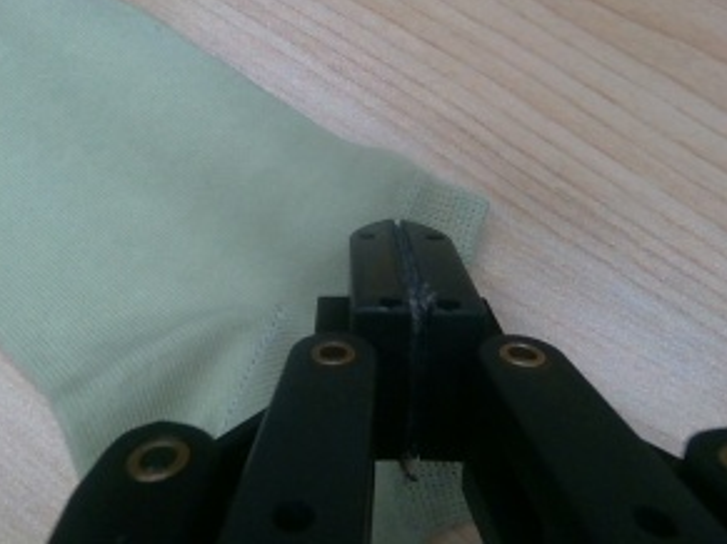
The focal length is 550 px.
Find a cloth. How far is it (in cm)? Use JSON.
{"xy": [116, 200], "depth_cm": 10.1}
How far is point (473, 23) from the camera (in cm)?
14.2
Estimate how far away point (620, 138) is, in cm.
13.2
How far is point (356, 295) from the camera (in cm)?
8.0
